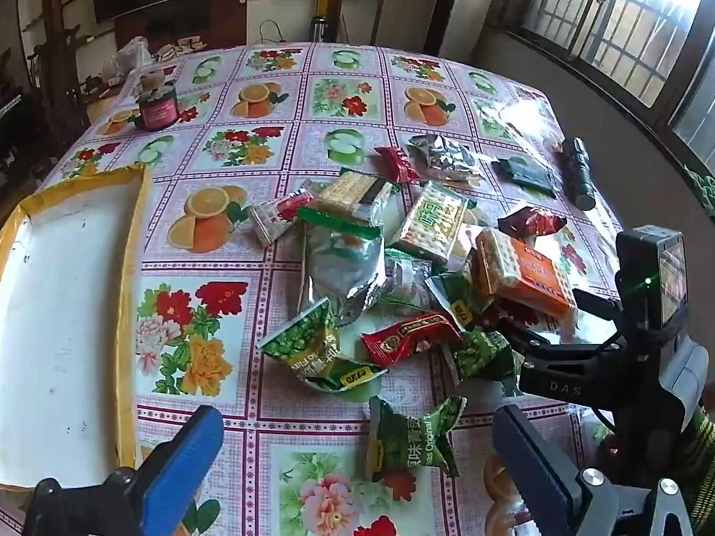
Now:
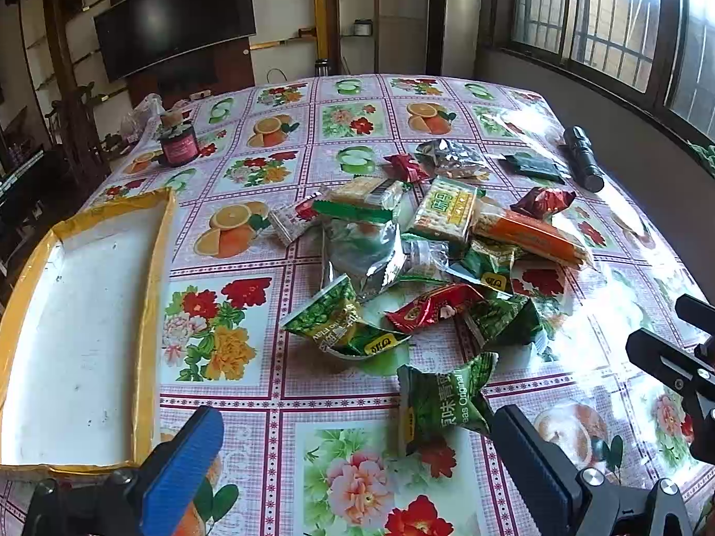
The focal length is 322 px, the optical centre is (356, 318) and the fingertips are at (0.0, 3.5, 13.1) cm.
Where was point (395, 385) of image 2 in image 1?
[366, 412]
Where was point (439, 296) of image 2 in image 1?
[418, 332]
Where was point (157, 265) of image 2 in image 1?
[130, 258]
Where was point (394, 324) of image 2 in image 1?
[370, 352]
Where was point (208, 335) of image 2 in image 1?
[183, 344]
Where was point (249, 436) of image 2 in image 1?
[227, 455]
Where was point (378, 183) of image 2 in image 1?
[366, 186]
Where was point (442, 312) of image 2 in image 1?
[418, 346]
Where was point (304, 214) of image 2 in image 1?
[285, 213]
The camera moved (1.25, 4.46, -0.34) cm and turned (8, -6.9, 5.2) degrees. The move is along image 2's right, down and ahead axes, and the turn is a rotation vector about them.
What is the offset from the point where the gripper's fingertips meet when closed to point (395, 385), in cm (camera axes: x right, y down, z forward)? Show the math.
Match in image 1: (366, 412)
Lens distortion: small
With the camera's turn undone = (366, 412) rotated by (-8, 6.9, -5.2) degrees = (418, 462)
Shift in y = 462 − 385 = 77 px
Pixels from centre = 462 − 318 = 144 px
Depth = (focal length × move down − pixels from centre × move ahead) / shift = (322 × 4.46 − 144 × (-0.34)) / 77 = (1436.12 − (-48.96)) / 77 = 1485.08 / 77 = 19.3 cm
Right of the camera = (x − centre x) × depth / focal length = (395 − 356) × 19.3 / 322 = 2.3 cm
Down from the camera = (y − centre y) × depth / focal length = (385 − 318) × 19.3 / 322 = 4.0 cm
From the fingertips = (right, down, depth) − fingertips = (2.3, 4.0, 19.3) − (0.0, 3.5, 13.1) = (2.3, 0.5, 6.2) cm
Between the fingers? no
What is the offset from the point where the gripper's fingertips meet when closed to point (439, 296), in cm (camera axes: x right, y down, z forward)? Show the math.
Match in image 1: (418, 332)
Lens distortion: small
With the camera's turn undone = (418, 332) rotated by (-8, 6.9, -5.2) degrees = (464, 371)
Shift in y = 371 − 296 = 75 px
Pixels from centre = 371 − 318 = 53 px
Depth = (focal length × move down − pixels from centre × move ahead) / shift = (322 × 4.46 − 53 × (-0.34)) / 75 = (1436.12 − (-18.02)) / 75 = 1454.14 / 75 = 19.4 cm
Right of the camera ≈ 5.2 cm
Down from the camera ≈ -1.3 cm
From the fingertips = (right, down, depth) − fingertips = (5.2, -1.3, 19.4) − (0.0, 3.5, 13.1) = (5.2, -4.8, 6.3) cm
Between the fingers? no
